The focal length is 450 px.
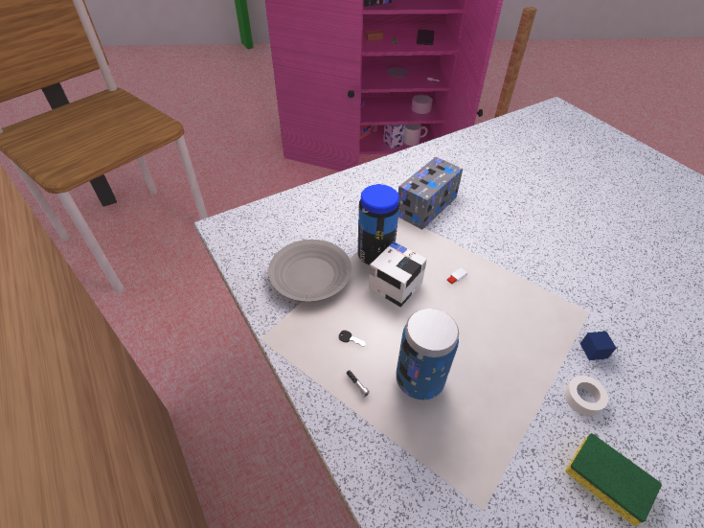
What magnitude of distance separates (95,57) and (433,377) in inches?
61.63

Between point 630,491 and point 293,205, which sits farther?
point 293,205

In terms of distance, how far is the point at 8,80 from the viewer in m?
1.345

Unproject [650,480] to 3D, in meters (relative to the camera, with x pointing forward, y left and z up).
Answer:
(0.542, -0.367, -0.266)

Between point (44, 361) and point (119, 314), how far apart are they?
110.2cm

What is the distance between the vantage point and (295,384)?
2.137ft

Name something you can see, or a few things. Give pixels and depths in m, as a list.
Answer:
- jar (376,220): 0.723 m
- sponge (614,479): 0.543 m
- box (397,273): 0.715 m

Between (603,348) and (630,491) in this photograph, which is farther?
(603,348)

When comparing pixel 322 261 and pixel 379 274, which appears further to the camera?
pixel 322 261

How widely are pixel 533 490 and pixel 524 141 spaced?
82.4cm

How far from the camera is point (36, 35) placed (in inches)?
52.93

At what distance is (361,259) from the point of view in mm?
808

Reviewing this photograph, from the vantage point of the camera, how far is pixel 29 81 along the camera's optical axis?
138.7 cm

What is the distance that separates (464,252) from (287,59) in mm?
1280

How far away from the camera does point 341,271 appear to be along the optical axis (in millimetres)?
785

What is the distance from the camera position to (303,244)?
821 mm

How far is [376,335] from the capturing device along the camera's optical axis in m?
0.709

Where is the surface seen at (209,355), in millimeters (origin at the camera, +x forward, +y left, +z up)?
(1387, 443, -286)
